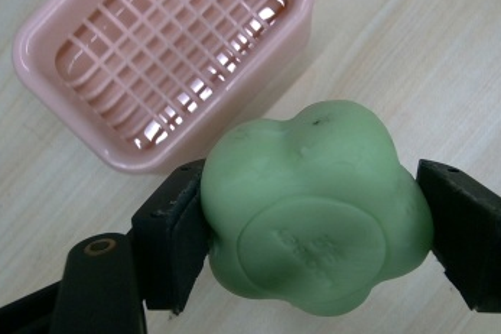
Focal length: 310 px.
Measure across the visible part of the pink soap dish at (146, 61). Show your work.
Actual span ~ 10.6 cm
Edge pixels: (22, 79), (267, 79)
Span in the image = 267 - 22 = 245 px
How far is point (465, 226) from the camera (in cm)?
7.6
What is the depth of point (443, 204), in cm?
8.4
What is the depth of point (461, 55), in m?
0.170
